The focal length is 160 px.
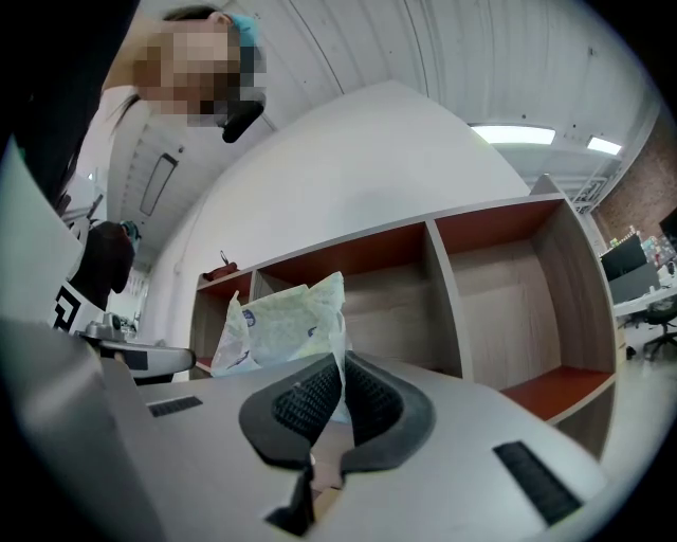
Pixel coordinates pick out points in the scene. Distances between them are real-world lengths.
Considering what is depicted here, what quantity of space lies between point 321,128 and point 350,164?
0.529 m

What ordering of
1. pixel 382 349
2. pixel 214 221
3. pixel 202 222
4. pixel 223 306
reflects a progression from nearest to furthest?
pixel 382 349 < pixel 223 306 < pixel 214 221 < pixel 202 222

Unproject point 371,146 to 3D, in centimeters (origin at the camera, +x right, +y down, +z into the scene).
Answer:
(11.5, -45.1, 47.8)

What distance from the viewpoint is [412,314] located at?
0.272 meters

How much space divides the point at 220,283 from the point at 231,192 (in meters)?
0.995

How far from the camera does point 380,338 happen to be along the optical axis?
0.928 feet

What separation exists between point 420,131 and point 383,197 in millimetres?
345

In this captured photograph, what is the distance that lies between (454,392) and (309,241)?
0.431 metres

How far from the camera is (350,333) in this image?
0.311m

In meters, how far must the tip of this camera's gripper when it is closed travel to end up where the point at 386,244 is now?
0.179

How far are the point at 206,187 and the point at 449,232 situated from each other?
9.103ft

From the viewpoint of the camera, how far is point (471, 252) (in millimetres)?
254

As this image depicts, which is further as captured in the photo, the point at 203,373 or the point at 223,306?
the point at 223,306

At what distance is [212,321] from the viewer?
43.1cm

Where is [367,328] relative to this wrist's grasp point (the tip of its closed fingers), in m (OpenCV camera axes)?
(0.062, 0.056, 0.193)

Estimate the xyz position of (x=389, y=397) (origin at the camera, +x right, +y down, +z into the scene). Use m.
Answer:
(0.024, 0.059, 0.062)

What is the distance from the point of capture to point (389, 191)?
38.5 cm

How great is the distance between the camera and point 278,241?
0.496 m

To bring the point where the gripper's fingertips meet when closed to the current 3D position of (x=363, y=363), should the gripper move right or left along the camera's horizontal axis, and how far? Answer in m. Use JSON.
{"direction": "right", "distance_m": 0.021}

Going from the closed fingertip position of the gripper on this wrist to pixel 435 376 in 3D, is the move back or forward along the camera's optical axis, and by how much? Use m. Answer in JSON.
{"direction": "back", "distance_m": 0.043}

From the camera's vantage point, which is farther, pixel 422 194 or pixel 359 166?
pixel 359 166

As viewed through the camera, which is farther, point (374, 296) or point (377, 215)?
point (377, 215)

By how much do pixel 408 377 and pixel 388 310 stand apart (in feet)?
0.772

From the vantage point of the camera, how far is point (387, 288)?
307mm

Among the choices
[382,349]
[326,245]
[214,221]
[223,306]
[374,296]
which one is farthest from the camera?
[214,221]

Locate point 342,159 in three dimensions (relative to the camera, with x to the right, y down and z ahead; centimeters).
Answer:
(1.0, -41.8, 51.5)

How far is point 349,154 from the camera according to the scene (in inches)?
20.07
